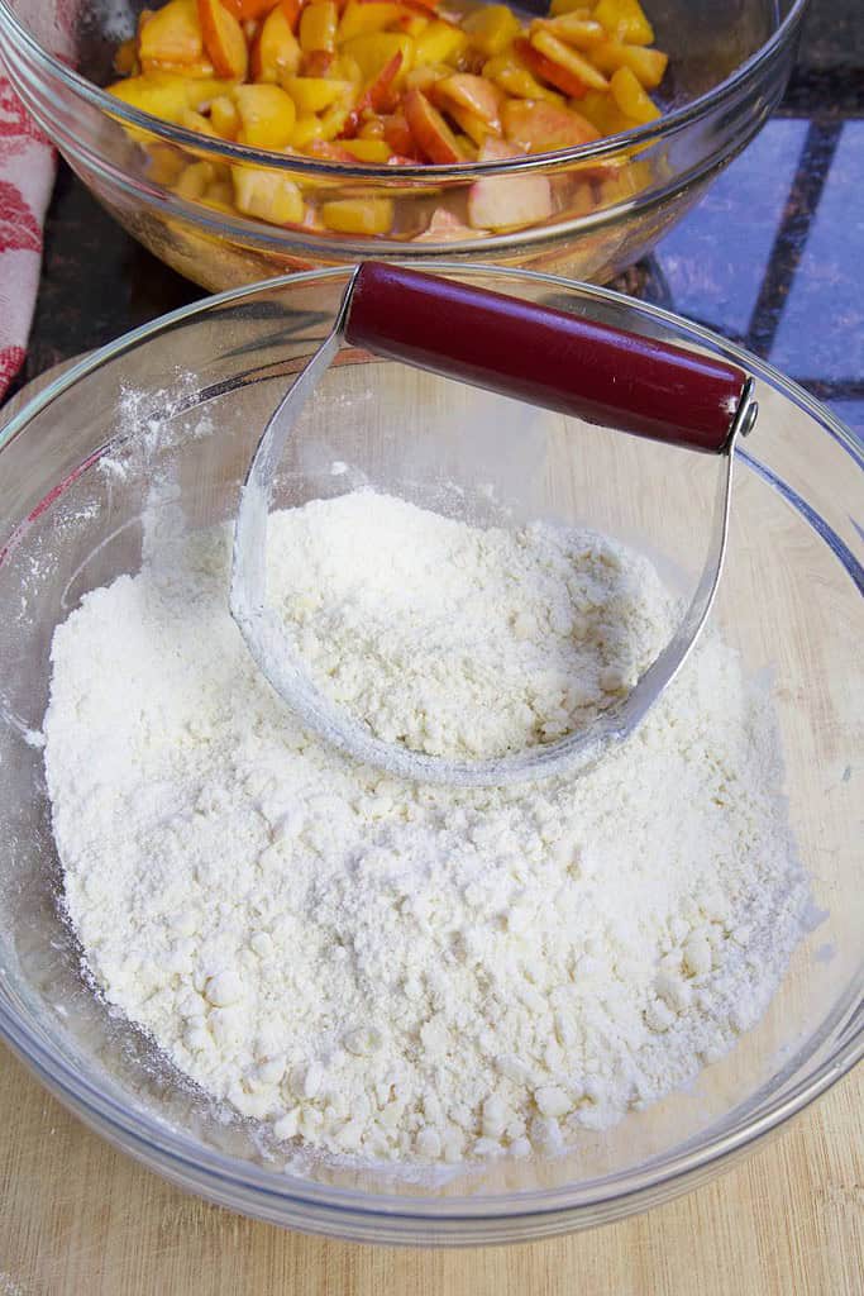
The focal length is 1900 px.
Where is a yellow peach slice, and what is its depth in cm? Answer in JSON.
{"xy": [545, 125], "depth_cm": 58.0}
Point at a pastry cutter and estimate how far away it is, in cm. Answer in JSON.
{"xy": [530, 377], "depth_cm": 46.4}
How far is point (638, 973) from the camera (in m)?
0.452
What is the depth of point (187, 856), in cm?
46.3
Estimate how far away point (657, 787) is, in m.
0.478
